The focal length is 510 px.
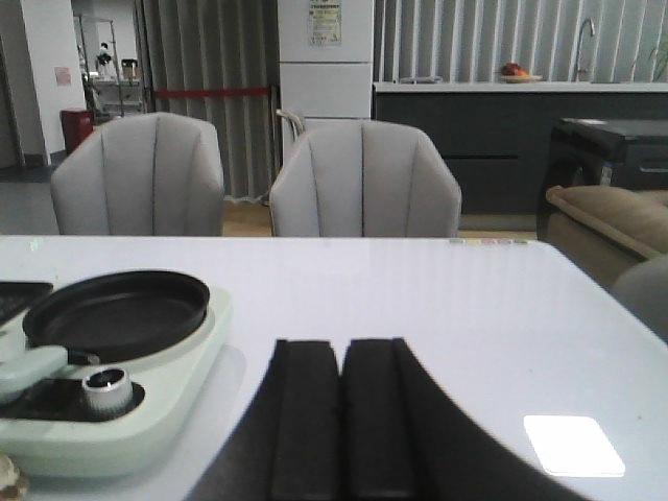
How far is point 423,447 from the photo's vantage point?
0.08 m

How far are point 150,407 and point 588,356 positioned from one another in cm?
44.5

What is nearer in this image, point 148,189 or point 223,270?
point 223,270

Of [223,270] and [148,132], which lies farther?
[148,132]

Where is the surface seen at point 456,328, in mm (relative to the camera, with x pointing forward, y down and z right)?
(616, 108, 151)

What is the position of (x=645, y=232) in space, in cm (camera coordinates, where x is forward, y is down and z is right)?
(124.4, -1.5, 75.6)

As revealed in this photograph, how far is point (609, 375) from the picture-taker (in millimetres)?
524

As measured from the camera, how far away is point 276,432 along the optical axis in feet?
0.27

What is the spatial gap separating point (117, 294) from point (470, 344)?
1.294 feet

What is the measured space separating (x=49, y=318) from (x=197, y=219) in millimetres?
935

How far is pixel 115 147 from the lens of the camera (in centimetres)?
146.9

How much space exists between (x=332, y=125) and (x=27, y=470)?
3.740 feet

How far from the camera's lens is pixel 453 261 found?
2.710 ft

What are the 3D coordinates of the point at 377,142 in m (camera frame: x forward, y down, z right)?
(1.366, -0.255, 0.124)

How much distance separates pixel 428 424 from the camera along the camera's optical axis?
0.08 meters

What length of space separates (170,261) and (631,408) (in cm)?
65.1

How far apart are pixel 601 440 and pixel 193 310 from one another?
39.2cm

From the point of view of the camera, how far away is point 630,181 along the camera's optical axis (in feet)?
5.49

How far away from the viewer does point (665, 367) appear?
537 millimetres

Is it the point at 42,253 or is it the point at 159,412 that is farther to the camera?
the point at 42,253

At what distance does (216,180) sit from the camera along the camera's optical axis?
1.37 m

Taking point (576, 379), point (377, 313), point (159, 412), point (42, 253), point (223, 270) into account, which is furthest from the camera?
point (42, 253)

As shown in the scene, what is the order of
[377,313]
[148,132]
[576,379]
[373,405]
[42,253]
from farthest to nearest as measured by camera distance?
[148,132] → [42,253] → [377,313] → [576,379] → [373,405]
